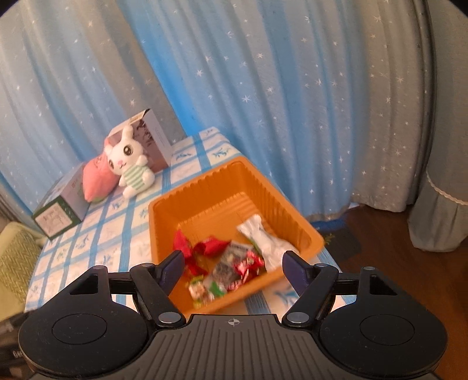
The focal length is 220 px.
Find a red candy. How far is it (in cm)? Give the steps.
Location: (210, 247)
Edges: (198, 242), (224, 250)
Apparent size = sqrt((224 - 198)^2 + (250 - 242)^2) = 27 px
True size ≈ 4.4 cm
Distance from the camera = focal length * true size / apparent size = 220 * 4.4 / 27 = 35.9 cm
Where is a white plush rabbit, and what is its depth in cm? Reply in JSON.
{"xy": [127, 160], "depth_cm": 55.7}
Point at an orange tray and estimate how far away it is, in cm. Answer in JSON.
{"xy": [221, 198], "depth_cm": 45.9}
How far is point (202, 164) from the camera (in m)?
0.61
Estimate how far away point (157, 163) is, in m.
0.66
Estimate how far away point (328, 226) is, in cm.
121.2
